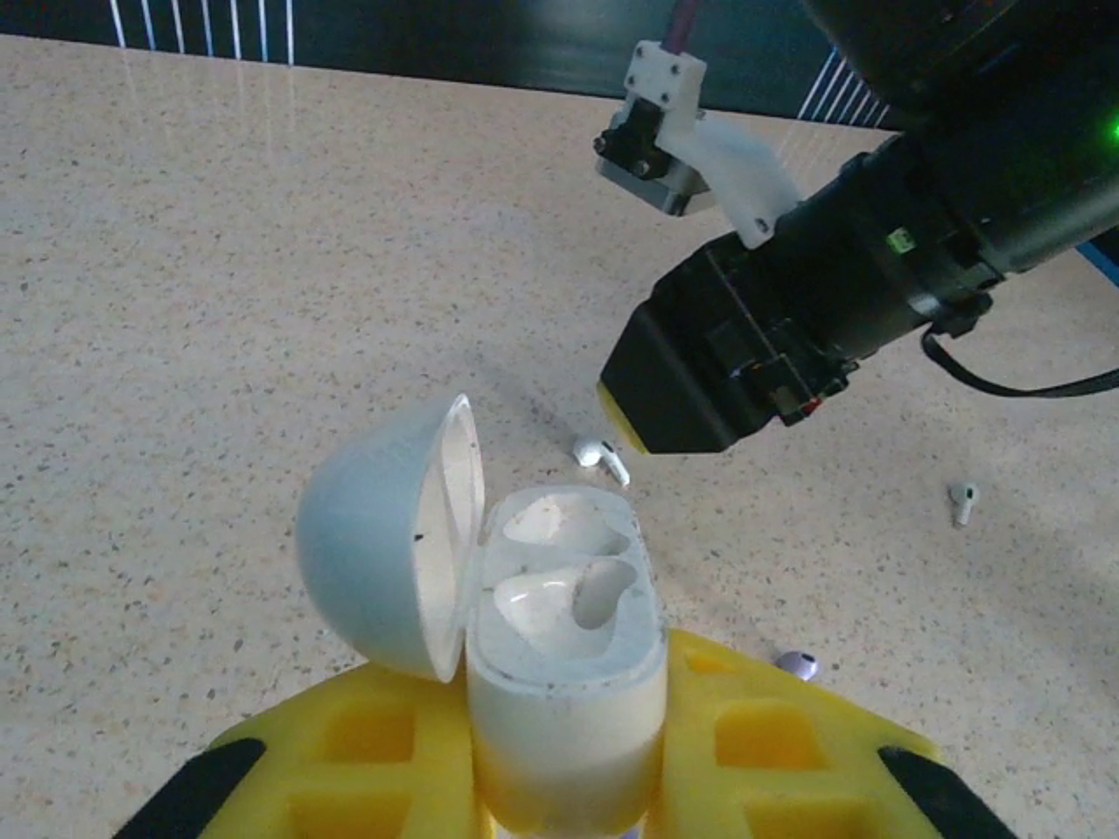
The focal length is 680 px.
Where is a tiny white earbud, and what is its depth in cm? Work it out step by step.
Pixel: (588, 450)
Endpoints: (574, 445), (626, 469)
Span in pixels = sqrt((626 - 574)^2 + (469 - 445)^2) = 57 px
True span: about 2.9 cm
Depth = focal length * true span / span in pixels = 680 * 2.9 / 57 = 34.6 cm
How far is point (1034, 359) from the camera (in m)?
0.536
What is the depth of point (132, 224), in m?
0.373
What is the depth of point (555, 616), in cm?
7.0
